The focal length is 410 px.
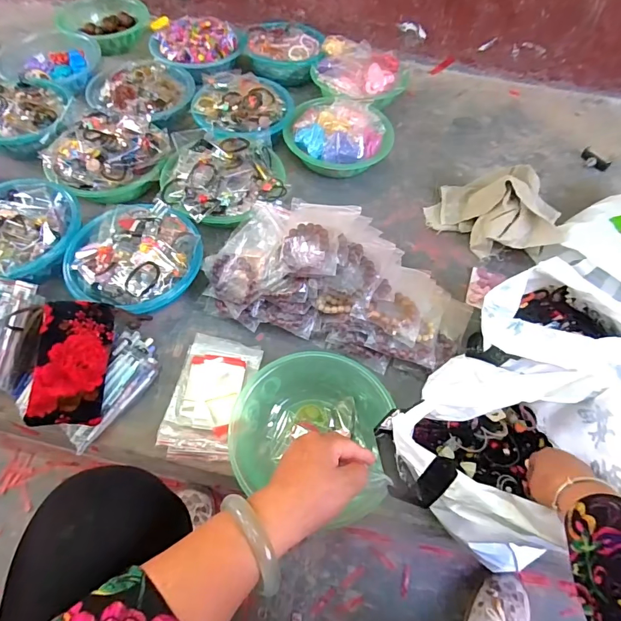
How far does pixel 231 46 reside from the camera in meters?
1.054

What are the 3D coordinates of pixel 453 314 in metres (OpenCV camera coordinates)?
(0.252, 0.007, 0.728)

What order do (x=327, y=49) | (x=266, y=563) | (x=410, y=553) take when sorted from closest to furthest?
(x=266, y=563), (x=410, y=553), (x=327, y=49)

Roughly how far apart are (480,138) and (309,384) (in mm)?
793

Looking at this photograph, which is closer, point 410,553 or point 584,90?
point 410,553

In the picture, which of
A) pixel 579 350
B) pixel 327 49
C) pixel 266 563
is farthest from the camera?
pixel 327 49

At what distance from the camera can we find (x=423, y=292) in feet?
2.356

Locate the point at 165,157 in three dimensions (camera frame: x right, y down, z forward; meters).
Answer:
(-0.291, -0.306, 0.827)

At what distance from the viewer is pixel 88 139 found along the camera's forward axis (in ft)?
2.584

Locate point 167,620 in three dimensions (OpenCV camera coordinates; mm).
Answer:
(-91, 198, 263)

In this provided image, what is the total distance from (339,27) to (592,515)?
1.266m

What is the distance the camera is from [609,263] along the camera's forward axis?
733mm

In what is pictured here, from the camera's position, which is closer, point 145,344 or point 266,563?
point 266,563

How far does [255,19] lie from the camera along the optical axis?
1166mm

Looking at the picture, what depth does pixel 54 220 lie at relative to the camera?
2.379 ft

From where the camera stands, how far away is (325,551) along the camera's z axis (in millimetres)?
721

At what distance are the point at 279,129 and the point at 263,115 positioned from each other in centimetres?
4.5

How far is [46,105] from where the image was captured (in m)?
0.900

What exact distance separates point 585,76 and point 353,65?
0.692 m

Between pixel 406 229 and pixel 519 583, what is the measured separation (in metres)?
0.663

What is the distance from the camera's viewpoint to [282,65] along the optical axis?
1.061m

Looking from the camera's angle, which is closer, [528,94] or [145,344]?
[145,344]

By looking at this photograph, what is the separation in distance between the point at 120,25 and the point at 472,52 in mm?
988
